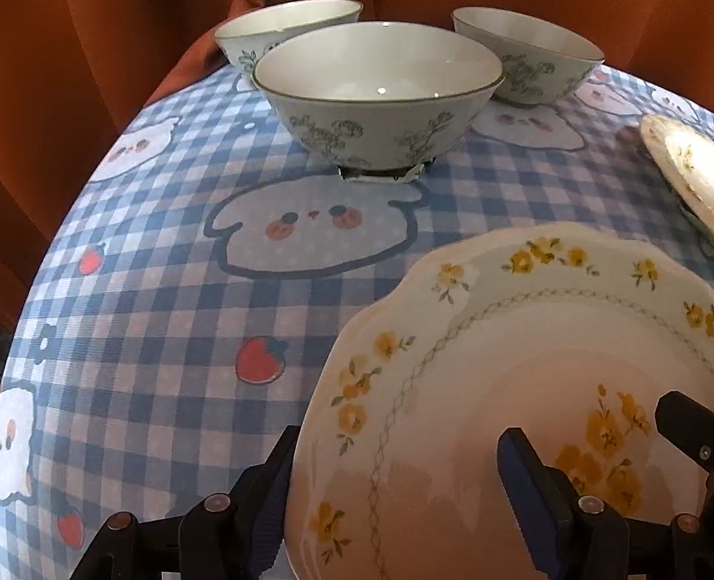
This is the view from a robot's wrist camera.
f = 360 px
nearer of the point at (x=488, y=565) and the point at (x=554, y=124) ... The point at (x=488, y=565).
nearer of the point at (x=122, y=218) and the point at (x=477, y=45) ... The point at (x=477, y=45).
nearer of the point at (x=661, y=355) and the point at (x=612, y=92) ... The point at (x=661, y=355).
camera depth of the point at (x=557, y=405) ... 12 cm.
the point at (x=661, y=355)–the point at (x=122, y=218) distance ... 33 cm.
